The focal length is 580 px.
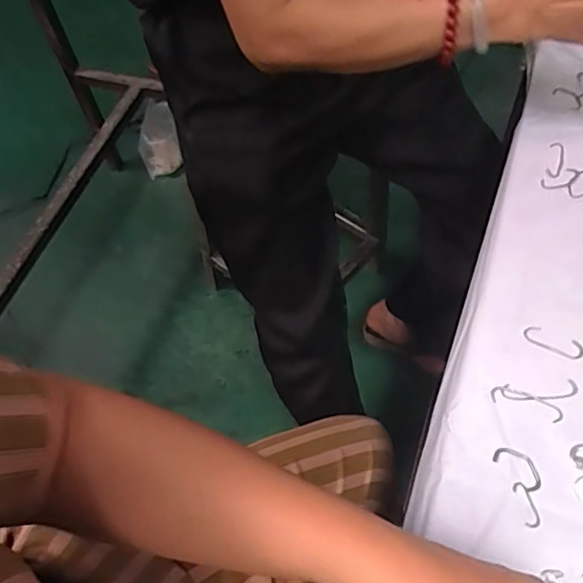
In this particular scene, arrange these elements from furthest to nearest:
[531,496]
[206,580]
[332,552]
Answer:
[206,580], [531,496], [332,552]

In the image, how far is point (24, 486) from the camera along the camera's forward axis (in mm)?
296

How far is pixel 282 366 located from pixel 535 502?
0.542m

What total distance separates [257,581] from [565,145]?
47.3 cm

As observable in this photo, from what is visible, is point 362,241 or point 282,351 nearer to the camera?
point 282,351

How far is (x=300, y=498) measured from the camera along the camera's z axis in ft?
0.988

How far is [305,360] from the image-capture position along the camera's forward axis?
894mm

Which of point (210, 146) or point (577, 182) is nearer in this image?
point (577, 182)

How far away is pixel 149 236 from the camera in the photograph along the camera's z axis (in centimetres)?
151.1

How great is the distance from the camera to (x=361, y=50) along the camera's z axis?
494mm

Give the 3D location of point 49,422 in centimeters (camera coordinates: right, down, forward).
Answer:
(-12.5, 6.7, 30.1)

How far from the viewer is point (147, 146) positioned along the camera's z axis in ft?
5.112

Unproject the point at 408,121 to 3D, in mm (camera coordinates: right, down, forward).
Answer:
(155, -224, 761)

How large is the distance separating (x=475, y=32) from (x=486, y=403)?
11.89 inches

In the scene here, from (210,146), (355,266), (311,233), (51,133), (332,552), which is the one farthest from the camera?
(51,133)

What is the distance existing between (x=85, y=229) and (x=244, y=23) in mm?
1158

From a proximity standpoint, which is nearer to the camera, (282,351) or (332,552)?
(332,552)

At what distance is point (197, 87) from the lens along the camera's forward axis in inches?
26.94

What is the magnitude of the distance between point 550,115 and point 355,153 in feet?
0.795

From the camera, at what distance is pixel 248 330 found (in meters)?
1.329

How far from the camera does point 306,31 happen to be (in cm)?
48.5

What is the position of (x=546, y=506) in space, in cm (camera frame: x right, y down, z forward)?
(17.1, 14.4, 38.7)

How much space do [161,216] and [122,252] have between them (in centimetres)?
14.0
